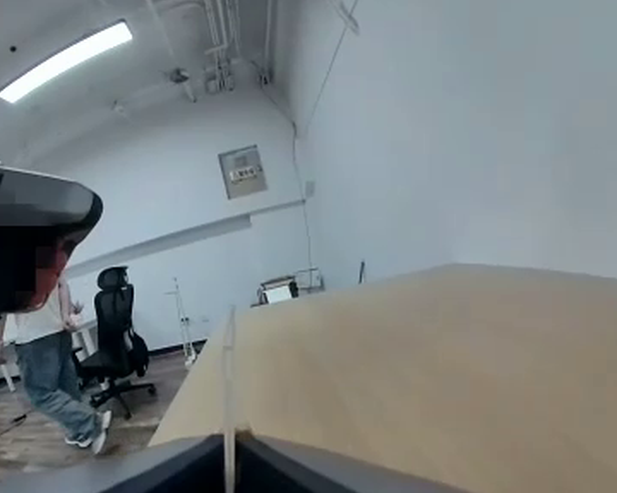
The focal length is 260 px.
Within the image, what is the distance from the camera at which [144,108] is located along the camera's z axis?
8.924 feet

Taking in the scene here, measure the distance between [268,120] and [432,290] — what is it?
2893 millimetres

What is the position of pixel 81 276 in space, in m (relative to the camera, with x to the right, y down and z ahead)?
(-2.899, 0.240, 2.523)

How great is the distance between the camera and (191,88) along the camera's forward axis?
264.8cm

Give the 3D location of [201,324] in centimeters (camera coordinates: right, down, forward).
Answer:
(-128.3, 92.8, 285.6)

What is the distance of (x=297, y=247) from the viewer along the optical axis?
3064 millimetres

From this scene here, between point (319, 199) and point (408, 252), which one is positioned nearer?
point (408, 252)

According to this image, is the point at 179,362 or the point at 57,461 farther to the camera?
the point at 179,362

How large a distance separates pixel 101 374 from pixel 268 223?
7.539 feet

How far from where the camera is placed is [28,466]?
65.6 cm

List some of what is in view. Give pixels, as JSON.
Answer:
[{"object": "thin pale sheet", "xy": [227, 396]}]

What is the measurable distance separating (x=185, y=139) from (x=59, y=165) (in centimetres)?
180.2

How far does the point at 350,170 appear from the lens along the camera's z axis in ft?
6.41

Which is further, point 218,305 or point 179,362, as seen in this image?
point 218,305

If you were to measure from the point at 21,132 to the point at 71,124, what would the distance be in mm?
711

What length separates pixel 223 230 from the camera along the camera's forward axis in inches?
115.83

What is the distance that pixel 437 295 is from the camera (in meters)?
0.66

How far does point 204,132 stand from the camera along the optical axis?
287.0cm
